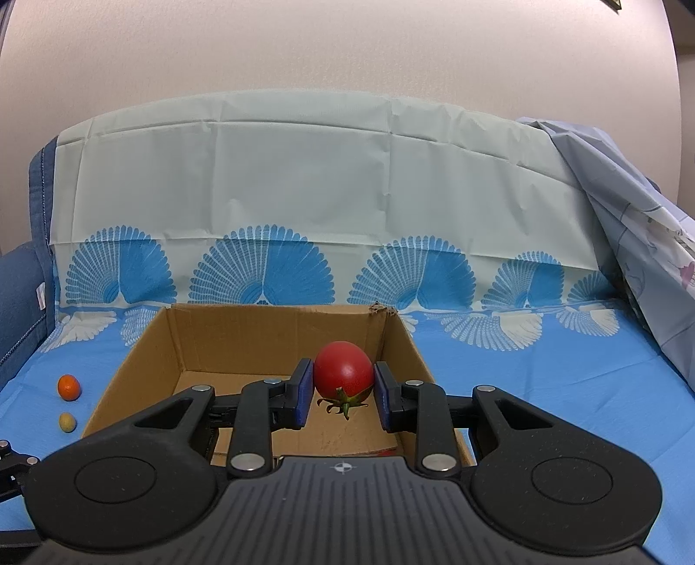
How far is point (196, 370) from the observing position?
40.0 centimetres

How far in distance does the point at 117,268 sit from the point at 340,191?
0.459m

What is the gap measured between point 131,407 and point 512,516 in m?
0.324

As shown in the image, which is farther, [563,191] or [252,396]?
[563,191]

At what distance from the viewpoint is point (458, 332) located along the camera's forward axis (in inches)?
22.84

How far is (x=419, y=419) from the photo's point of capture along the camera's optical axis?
0.249ft

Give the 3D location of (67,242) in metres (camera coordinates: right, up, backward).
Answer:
(-0.560, 0.100, -0.476)

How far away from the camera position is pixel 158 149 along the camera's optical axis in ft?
1.621

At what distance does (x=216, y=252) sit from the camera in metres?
0.550

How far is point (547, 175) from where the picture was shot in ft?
2.086

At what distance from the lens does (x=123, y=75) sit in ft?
1.738

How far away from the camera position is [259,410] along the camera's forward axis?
0.079 metres

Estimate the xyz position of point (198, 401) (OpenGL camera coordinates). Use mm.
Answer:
(-41, -31, -81)

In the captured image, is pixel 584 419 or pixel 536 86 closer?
pixel 584 419

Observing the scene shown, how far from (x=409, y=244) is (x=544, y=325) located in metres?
0.349

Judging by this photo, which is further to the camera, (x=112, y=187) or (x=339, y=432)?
(x=112, y=187)

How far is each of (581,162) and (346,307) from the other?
72.2cm
